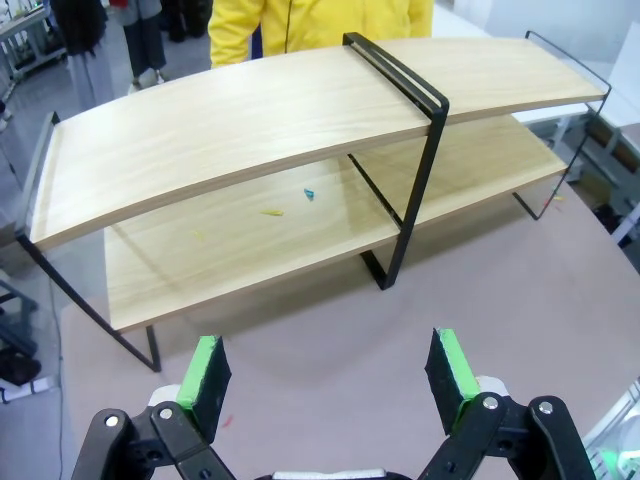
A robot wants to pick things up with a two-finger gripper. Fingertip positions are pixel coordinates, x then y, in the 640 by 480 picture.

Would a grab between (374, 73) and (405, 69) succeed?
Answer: Yes

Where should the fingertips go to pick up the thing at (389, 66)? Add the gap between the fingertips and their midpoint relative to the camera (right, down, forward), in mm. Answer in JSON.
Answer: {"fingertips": [[363, 73], [414, 68]], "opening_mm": 69, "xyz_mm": [83, -208, 393]}

